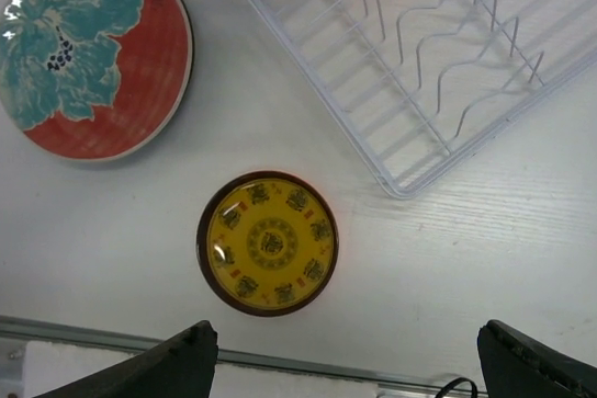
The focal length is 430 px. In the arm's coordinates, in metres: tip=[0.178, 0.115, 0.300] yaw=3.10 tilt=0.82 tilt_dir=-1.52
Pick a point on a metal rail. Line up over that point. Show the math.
Metal rail: pixel (324, 368)
Spot straight below the gripper: (379, 277)
Offset right in the image: about -0.061 m
Offset up in the image: about -0.099 m
Image right, in the arm's axes = (cos(yaw), sin(yaw)) = (cos(3.10), sin(3.10)) = (-0.999, 0.042)
Image up, in the arm's axes = (-sin(yaw), cos(yaw)) = (-0.042, -0.999)
Move = offset right * image right + offset up * image up = -0.061 * (-0.999, 0.042) + (-0.099) * (-0.042, -0.999) = (0.065, 0.096) m
Goal = tip + move = (0.178, 0.115) + (0.065, 0.096) = (0.243, 0.211) m
Distance to move = sqrt(0.065^2 + 0.096^2) = 0.116 m
Lined up to begin with (within 0.02 m)? 0.116 >= 0.02, so no
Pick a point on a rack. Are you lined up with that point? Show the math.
Rack: pixel (434, 94)
Spot straight below the gripper: (379, 277)
Offset right in the image: about 0.058 m
Offset up in the image: about 0.188 m
Image right, in the arm's axes = (cos(yaw), sin(yaw)) = (cos(3.10), sin(3.10)) = (-0.999, 0.042)
Image up, in the arm's axes = (-sin(yaw), cos(yaw)) = (-0.042, -0.999)
Move = offset right * image right + offset up * image up = 0.058 * (-0.999, 0.042) + 0.188 * (-0.042, -0.999) = (-0.066, -0.185) m
Goal = tip + move = (0.178, 0.115) + (-0.066, -0.185) = (0.112, -0.070) m
Distance to move = sqrt((-0.066)^2 + (-0.185)^2) = 0.196 m
Lined up (within 0.02 m)? 0.196 >= 0.02, so no
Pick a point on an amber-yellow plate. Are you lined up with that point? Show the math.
Amber-yellow plate: pixel (268, 243)
Spot straight below the gripper: (379, 277)
Offset right in the image: about -0.117 m
Offset up in the image: about 0.036 m
Image right, in the arm's axes = (cos(yaw), sin(yaw)) = (cos(3.10), sin(3.10)) = (-0.999, 0.042)
Image up, in the arm's axes = (-sin(yaw), cos(yaw)) = (-0.042, -0.999)
Move = offset right * image right + offset up * image up = -0.117 * (-0.999, 0.042) + 0.036 * (-0.042, -0.999) = (0.115, -0.041) m
Goal = tip + move = (0.178, 0.115) + (0.115, -0.041) = (0.293, 0.074) m
Distance to move = sqrt(0.115^2 + (-0.041)^2) = 0.122 m
Lined up (within 0.02 m)? 0.122 >= 0.02, so no
